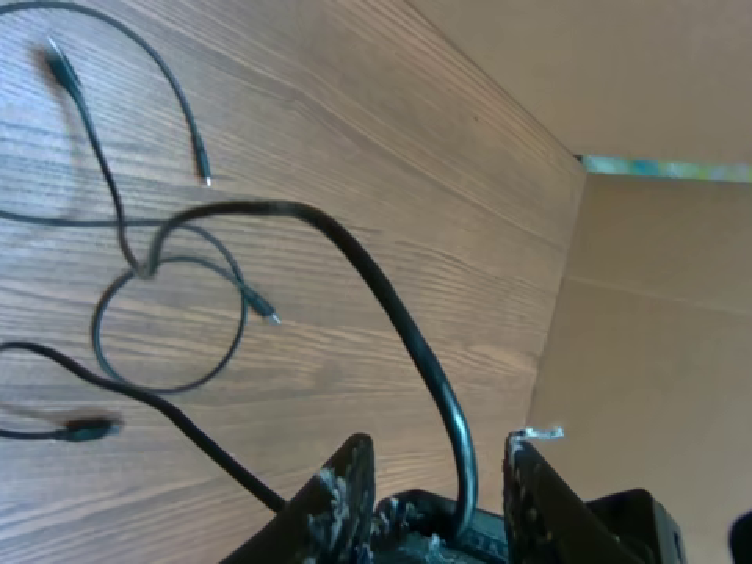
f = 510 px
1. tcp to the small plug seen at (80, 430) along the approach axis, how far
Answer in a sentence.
Counting only the direction the gripper points, the small plug seen at (80, 430) is ahead of the jaw tips by 23.2cm.
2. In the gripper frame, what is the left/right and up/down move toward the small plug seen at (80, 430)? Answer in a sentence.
In the tool frame, pointing the fingers straight at the small plug seen at (80, 430) calls for a shift of 28.7cm left and 20.5cm down.
